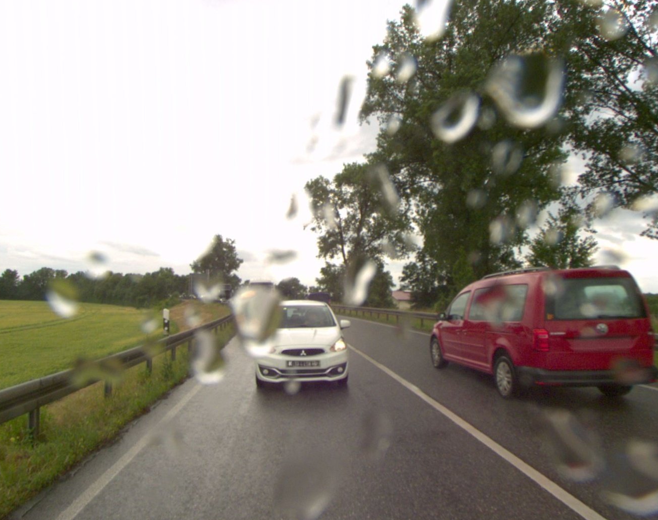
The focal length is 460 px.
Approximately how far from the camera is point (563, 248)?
2457 cm

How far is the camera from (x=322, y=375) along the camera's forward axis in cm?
721

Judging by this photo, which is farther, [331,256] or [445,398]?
[331,256]

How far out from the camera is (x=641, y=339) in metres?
4.40

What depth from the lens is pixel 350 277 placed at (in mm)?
70920

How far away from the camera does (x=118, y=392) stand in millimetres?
7646

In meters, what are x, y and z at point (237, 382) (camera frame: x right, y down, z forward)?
(-1.87, 2.48, 8.94)

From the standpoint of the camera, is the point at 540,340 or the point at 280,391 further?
the point at 280,391

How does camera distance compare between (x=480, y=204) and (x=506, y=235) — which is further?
(x=506, y=235)

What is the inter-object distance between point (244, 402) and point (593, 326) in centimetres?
501

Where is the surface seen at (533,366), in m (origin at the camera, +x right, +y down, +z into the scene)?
(2.53, 1.34, 5.76)

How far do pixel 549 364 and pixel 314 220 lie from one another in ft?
201

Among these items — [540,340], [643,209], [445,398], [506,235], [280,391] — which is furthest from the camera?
[506,235]

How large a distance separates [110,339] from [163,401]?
1020 inches

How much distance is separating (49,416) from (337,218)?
69.6m

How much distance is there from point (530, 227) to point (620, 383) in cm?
5698

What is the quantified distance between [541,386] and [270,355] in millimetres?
3904

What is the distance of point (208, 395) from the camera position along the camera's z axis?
7.75 metres

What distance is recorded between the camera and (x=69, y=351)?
22986mm

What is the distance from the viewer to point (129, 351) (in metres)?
21.7

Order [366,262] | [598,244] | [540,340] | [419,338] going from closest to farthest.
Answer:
[540,340], [419,338], [598,244], [366,262]

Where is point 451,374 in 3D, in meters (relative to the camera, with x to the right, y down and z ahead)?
(2.54, 2.41, 9.56)

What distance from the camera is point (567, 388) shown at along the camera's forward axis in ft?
17.0
